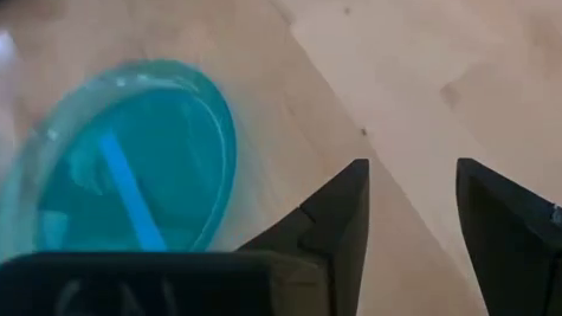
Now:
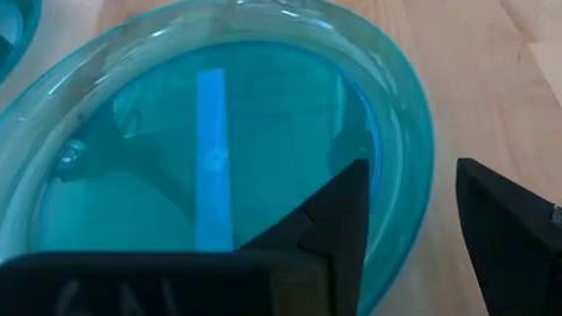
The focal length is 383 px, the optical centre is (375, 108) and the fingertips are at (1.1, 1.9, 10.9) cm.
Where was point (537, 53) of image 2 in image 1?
[295, 32]
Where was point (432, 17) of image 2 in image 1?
[230, 35]
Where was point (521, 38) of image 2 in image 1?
[284, 24]
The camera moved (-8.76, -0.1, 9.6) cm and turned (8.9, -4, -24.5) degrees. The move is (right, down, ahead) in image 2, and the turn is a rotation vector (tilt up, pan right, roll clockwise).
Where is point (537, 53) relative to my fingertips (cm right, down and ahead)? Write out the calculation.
Match in image 1: (295, 32)
Lens distortion: small
Corrected for the turn = (295, 32) rotated by (-8.9, 4, 24.5) degrees = (348, 71)
Shift in x = 348 - 537 = -189 px
Pixels from centre = 348 - 375 = -27 px
Depth = (focal length * move right - pixels from centre * move ahead) / shift = (383 * (-8.76) - (-27) * 9.6) / (-189) = (-3355.08 - (-259.2)) / (-189) = -3095.88 / (-189) = 16.4 cm
Right of the camera = (x - centre x) * depth / focal length = (537 - 375) * 16.4 / 383 = 6.9 cm
Down from the camera = (y - centre y) * depth / focal length = (53 - 108) * 16.4 / 383 = -2.4 cm
Offset = (right, down, depth) - fingertips = (6.9, -2.4, 16.4) - (1.1, 1.9, 10.9) = (5.8, -4.3, 5.5) cm
Between the fingers? no
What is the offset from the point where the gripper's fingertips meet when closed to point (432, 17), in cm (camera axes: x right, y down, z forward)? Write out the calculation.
Match in image 1: (230, 35)
Lens distortion: small
Corrected for the turn = (230, 35) rotated by (-8.9, 4, 24.5) degrees = (291, 49)
Shift in x = 291 - 432 = -141 px
Pixels from centre = 291 - 375 = -84 px
Depth = (focal length * move right - pixels from centre * move ahead) / shift = (383 * (-8.76) - (-84) * 9.6) / (-141) = (-3355.08 - (-806.4)) / (-141) = -2548.68 / (-141) = 18.1 cm
Right of the camera = (x - centre x) * depth / focal length = (432 - 375) * 18.1 / 383 = 2.7 cm
Down from the camera = (y - centre y) * depth / focal length = (17 - 108) * 18.1 / 383 = -4.3 cm
Offset = (right, down, depth) - fingertips = (2.7, -4.3, 18.1) - (1.1, 1.9, 10.9) = (1.6, -6.2, 7.2) cm
Between the fingers? no
